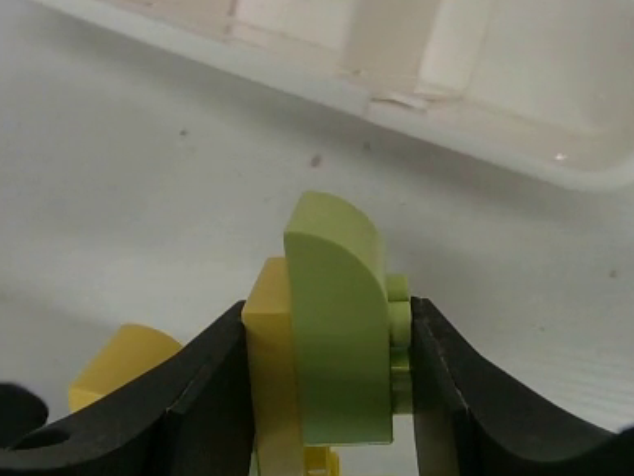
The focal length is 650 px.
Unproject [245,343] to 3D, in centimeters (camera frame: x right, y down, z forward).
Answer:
(-1.3, 2.0, 12.4)

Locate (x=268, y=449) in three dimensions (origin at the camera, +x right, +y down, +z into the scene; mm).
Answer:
(-10, 44, 135)

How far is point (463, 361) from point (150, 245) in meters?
0.240

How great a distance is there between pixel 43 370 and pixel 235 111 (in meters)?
0.193

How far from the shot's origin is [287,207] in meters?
0.279

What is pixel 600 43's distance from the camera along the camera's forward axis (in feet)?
0.689

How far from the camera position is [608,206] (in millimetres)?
217

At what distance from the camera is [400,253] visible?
25.7cm

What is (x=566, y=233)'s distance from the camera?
0.740 feet

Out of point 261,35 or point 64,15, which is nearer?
point 261,35

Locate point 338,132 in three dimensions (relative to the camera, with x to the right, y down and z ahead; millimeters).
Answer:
(9, -43, 262)

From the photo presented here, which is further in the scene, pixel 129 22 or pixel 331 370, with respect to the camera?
pixel 129 22

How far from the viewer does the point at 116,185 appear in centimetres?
32.3

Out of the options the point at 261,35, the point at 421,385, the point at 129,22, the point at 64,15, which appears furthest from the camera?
the point at 64,15

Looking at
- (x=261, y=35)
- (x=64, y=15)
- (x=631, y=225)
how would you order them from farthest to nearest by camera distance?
(x=64, y=15), (x=261, y=35), (x=631, y=225)

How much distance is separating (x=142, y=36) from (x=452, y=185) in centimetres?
12.2

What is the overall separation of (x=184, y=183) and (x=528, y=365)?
0.171 m

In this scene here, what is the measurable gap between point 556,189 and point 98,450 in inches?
7.61

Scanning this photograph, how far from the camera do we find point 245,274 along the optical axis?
29.4 cm

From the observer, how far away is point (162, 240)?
31.4cm

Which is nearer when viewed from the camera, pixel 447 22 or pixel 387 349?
pixel 387 349

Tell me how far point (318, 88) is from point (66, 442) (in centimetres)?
10.8

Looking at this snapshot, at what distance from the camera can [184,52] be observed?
6.99 inches
